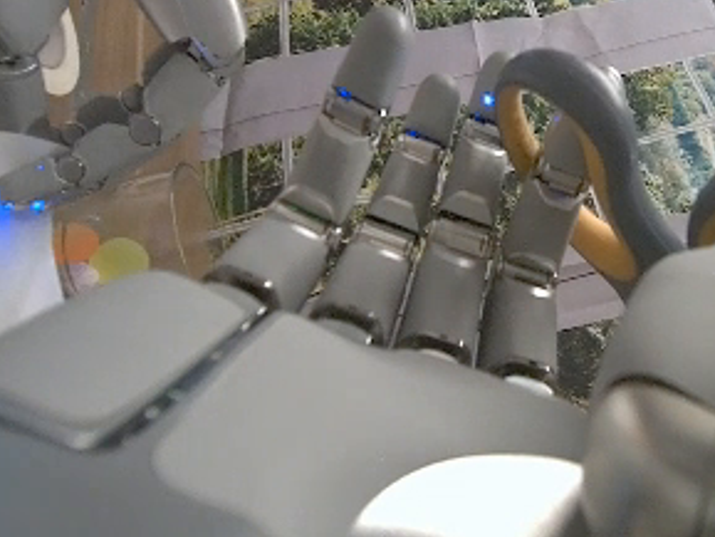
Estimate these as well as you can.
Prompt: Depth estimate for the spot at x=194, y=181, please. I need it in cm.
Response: About 43 cm.

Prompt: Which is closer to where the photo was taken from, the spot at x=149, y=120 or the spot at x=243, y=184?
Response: The spot at x=149, y=120.

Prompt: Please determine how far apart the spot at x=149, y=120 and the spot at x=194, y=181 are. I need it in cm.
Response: About 14 cm.

